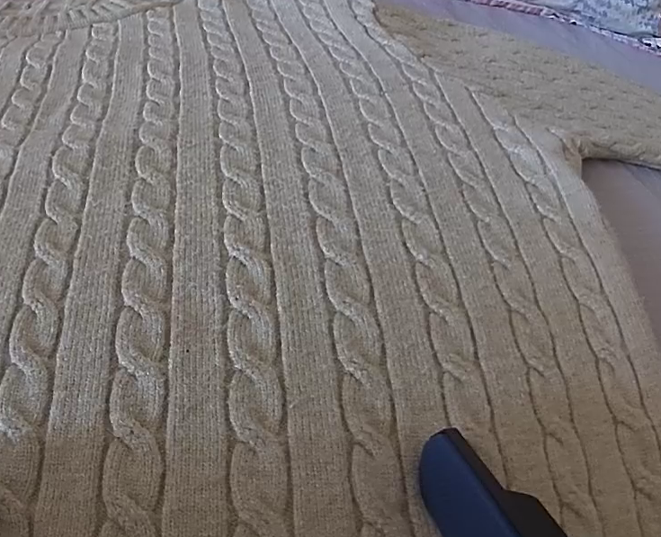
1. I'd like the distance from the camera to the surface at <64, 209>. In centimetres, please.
13.8 cm
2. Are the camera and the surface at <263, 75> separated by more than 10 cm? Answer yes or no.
Yes
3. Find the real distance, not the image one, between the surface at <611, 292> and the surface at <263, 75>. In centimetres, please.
13.5 cm
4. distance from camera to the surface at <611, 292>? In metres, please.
0.146 m
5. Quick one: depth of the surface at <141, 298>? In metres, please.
0.124 m
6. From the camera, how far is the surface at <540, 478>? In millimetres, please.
109 mm
